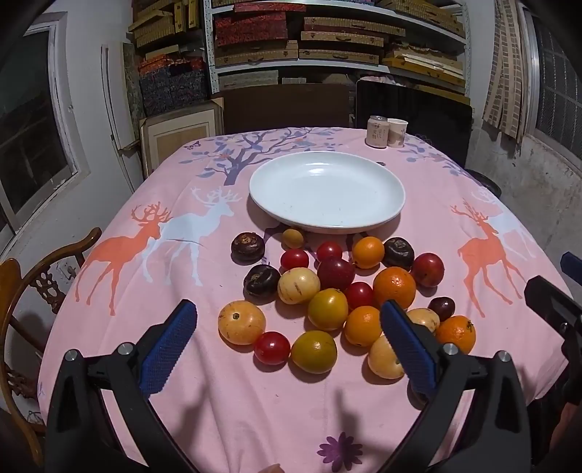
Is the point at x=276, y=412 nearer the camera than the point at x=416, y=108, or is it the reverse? point at x=276, y=412
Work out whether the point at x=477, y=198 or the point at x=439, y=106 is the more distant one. point at x=439, y=106
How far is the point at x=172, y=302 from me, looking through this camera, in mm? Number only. 221
